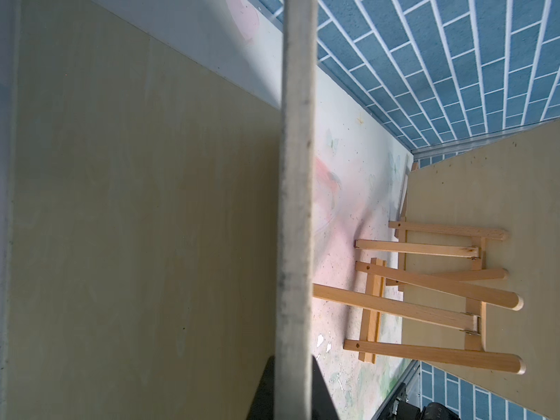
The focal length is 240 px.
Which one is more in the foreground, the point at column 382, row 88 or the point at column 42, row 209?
the point at column 42, row 209

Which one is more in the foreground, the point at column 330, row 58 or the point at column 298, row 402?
the point at column 298, row 402

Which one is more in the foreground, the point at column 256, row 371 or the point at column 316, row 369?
the point at column 316, row 369

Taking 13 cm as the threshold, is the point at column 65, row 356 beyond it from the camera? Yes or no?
yes

